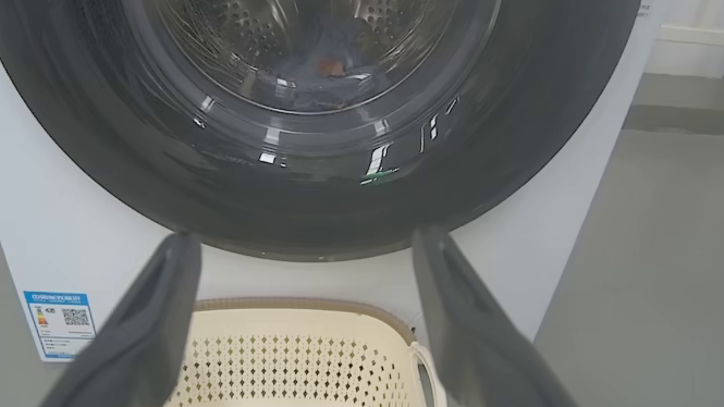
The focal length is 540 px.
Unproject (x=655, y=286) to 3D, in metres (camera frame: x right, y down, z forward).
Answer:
(0.434, 0.122, 0.831)

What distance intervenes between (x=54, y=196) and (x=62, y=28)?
169mm

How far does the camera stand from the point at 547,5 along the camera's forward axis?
15.09 inches

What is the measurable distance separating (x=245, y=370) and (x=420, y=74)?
0.357 meters

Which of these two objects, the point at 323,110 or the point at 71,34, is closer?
the point at 71,34

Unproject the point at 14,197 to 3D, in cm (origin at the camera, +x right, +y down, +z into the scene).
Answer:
(-31.0, -0.4, 45.1)

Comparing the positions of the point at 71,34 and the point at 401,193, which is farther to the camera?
the point at 401,193

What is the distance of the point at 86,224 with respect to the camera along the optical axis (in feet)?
1.557

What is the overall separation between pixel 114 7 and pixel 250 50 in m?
0.113

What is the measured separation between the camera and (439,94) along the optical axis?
0.452 meters

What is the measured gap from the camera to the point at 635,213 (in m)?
1.003

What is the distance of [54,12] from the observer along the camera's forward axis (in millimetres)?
343

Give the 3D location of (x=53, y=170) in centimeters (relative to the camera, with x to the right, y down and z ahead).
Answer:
(-26.6, -2.7, 43.9)

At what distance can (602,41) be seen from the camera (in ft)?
1.278

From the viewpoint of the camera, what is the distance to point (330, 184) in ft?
1.487

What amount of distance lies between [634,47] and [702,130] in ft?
3.649

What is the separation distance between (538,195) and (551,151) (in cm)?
8.5

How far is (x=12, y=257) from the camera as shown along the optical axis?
49.0 cm

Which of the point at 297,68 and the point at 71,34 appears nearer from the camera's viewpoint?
the point at 71,34

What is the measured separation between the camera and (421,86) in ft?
1.486

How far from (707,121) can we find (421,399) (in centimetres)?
122.8
